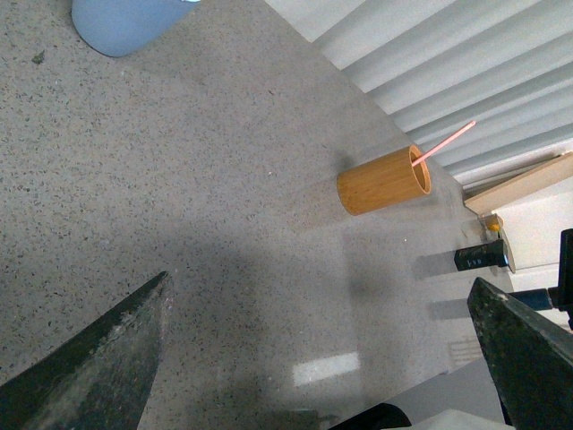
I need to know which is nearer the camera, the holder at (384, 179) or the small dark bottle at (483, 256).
holder
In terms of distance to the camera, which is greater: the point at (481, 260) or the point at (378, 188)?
point at (481, 260)
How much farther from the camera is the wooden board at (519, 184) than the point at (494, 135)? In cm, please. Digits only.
23.9
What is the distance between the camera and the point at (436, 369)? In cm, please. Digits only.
71.2
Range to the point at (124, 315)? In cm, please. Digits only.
7.8
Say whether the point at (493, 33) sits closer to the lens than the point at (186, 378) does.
No
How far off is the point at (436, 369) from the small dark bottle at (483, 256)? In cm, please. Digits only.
43.2
